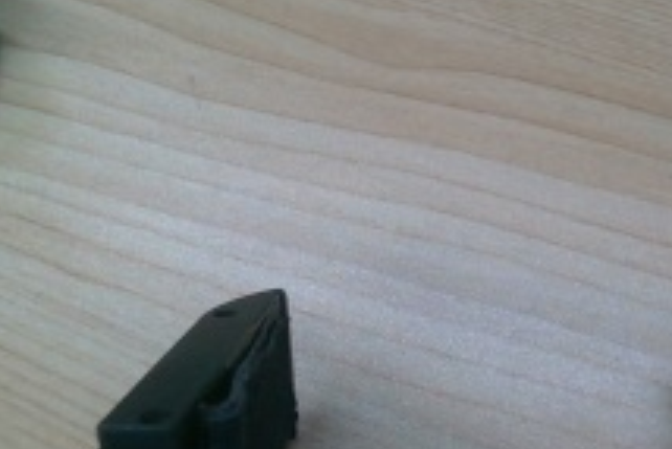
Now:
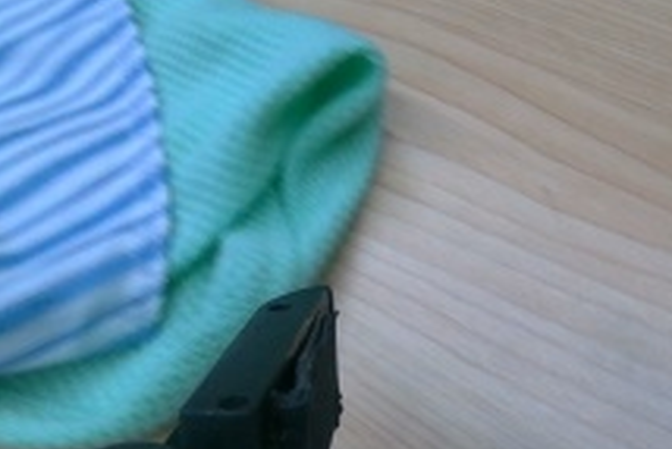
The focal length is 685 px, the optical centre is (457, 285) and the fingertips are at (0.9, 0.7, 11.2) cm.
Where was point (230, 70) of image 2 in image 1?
out of view
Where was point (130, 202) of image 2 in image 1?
out of view
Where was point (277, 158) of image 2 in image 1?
out of view
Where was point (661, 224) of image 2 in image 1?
[320, 97]
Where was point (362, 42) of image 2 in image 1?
out of view
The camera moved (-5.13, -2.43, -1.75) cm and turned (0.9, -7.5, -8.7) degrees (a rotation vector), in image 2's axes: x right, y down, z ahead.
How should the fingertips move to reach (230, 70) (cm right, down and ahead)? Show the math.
Match in image 1: out of view, so can't triangulate
Depth ≈ 15.8 cm
Right of the camera = (x − centre x) × depth ÷ focal length = (230 − 457) × 15.8 ÷ 685 = -5.2 cm
Down from the camera = (y − centre y) × depth ÷ focal length = (70 − 285) × 15.8 ÷ 685 = -5.0 cm
Offset = (right, down, depth) − fingertips = (-5.2, -5.0, 15.8) − (0.9, 0.7, 11.2) = (-6.1, -5.7, 4.6) cm
Between the fingers? no
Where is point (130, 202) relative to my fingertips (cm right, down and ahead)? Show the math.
Match in image 1: out of view, so can't triangulate
Depth ≈ 14.8 cm
Right of the camera = (x − centre x) × depth ÷ focal length = (130 − 457) × 14.8 ÷ 685 = -7.1 cm
Down from the camera = (y − centre y) × depth ÷ focal length = (202 − 285) × 14.8 ÷ 685 = -1.8 cm
Offset = (right, down, depth) − fingertips = (-7.1, -1.8, 14.8) − (0.9, 0.7, 11.2) = (-8.0, -2.5, 3.6) cm
Between the fingers? no
